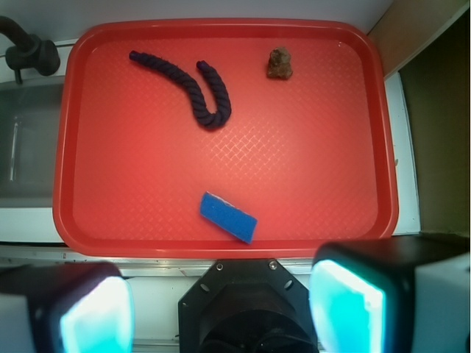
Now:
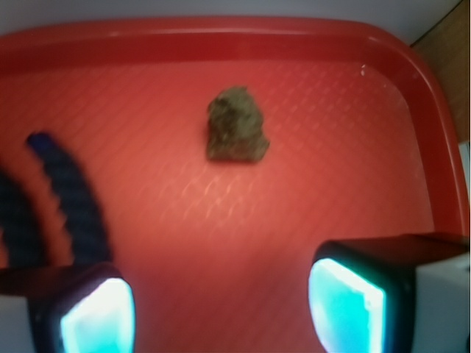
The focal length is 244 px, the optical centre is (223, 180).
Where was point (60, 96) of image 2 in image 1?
[206, 48]
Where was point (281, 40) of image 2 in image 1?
[300, 29]
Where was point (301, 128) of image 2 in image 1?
[307, 67]
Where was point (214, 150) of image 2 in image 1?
[271, 70]
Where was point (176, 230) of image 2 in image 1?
[253, 103]
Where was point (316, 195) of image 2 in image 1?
[312, 95]
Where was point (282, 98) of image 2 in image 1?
[300, 54]
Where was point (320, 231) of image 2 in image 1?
[313, 109]
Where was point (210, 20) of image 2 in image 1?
[270, 20]
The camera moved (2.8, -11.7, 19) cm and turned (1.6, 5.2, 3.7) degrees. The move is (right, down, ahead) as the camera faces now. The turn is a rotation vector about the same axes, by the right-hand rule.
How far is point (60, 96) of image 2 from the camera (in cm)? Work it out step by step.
Match in image 1: (206, 48)
Lens distortion: too large to triangulate
Depth ≈ 13.0 cm
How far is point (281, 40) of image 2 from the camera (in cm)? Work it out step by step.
Match in image 1: (300, 29)
Lens distortion: too large to triangulate
Depth ≈ 14.1 cm
